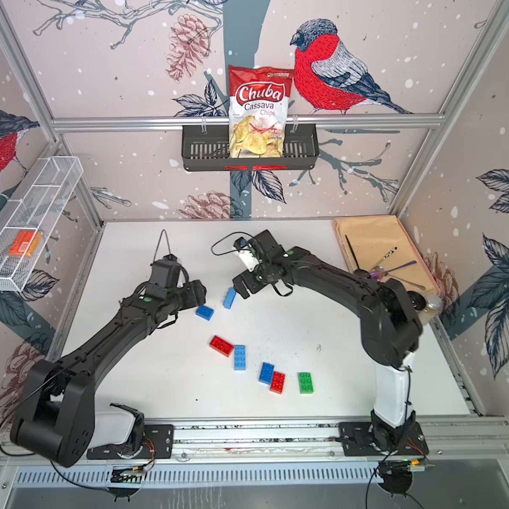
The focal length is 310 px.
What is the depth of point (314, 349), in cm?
89.6
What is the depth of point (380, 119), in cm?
94.9
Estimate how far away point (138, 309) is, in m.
0.603
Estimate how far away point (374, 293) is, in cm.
54.0
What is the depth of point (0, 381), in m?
0.761
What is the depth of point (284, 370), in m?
0.852
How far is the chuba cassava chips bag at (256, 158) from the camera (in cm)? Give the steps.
Actual size ≈ 14.8 cm
Endpoints: (231, 158), (281, 158)
Size in pixels = 281 − 231 = 50 px
Distance = focal length × actual size / size in pixels = 310 × 14.8 / 50 = 91.8 cm
